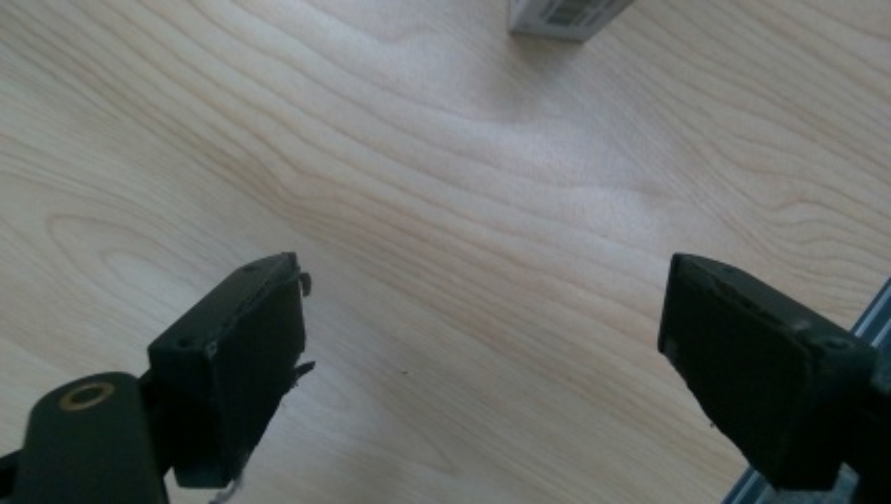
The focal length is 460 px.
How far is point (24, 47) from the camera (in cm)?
15.1
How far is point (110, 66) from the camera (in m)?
0.15
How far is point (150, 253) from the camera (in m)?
0.16
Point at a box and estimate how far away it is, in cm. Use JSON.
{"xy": [581, 24], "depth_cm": 14.6}
